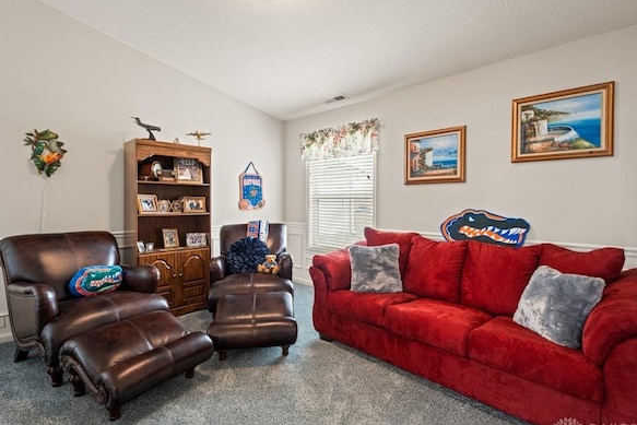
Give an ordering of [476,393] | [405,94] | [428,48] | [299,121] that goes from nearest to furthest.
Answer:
[476,393]
[428,48]
[405,94]
[299,121]

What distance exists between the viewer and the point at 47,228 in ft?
9.80

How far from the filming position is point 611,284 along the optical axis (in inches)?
76.5

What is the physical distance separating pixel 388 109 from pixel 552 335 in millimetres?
2759

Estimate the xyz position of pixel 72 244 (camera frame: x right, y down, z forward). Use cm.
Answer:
(-211, 27, 269)

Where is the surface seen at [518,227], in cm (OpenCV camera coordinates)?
(177, 14, 271)

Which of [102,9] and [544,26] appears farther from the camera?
[102,9]

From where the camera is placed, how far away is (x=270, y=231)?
396cm

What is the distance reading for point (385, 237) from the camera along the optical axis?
3.11m

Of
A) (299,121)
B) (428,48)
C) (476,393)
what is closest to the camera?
(476,393)

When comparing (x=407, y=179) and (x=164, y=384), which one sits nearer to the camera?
(x=164, y=384)

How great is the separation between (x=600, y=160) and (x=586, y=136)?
21cm

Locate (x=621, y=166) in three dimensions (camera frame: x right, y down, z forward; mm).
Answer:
(2234, -338, 2252)

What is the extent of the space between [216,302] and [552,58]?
359 cm

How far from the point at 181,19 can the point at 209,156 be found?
1.42 metres

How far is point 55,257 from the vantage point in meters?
2.54

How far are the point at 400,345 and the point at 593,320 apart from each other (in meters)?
1.14

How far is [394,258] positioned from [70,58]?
3.67m

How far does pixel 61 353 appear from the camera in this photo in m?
1.92

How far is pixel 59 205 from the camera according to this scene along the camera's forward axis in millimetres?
3046

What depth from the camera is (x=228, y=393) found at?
6.53 feet

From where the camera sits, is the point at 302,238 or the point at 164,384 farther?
the point at 302,238

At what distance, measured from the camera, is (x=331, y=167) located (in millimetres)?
4304
